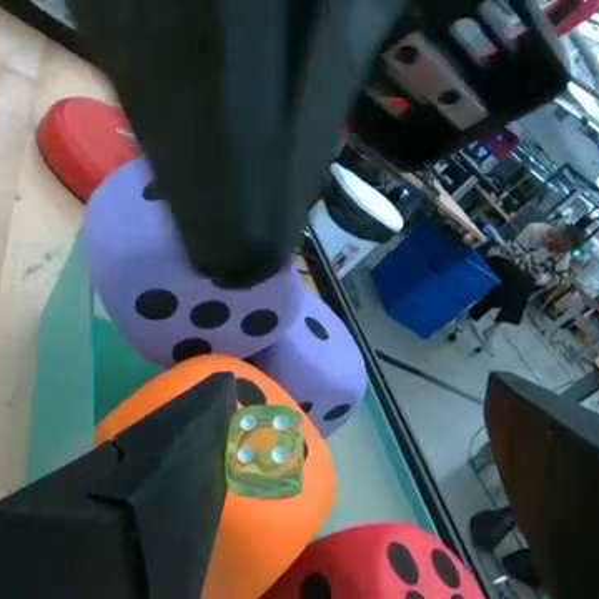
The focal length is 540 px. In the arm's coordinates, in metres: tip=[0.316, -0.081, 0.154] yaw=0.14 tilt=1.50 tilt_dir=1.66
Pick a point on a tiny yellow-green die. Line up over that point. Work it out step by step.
Tiny yellow-green die: pixel (268, 451)
Where the gripper would land: below the image
Error right in the image ≈ -0.011 m
Error up in the image ≈ -0.012 m (measured in the arm's xy plane; from this camera angle, the point appears above the landing spot)
Image right, in the arm's axes = (cos(yaw), sin(yaw)) = (cos(0.14), sin(0.14)) = (0.990, 0.140)
Image up, in the arm's axes = (-sin(yaw), cos(yaw)) = (-0.140, 0.990)
Move = error right * image right + error up * image up = -0.011 * (0.990, 0.140) + (-0.012) * (-0.140, 0.990) = (-0.009, -0.013) m
Goal = tip + move = (0.316, -0.081) + (-0.009, -0.013) = (0.307, -0.094) m
Length of the move = sqrt((-0.009)^2 + (-0.013)^2) = 0.016 m
Lined up to begin with (within 0.02 m)? 0.016 < 0.02, so yes
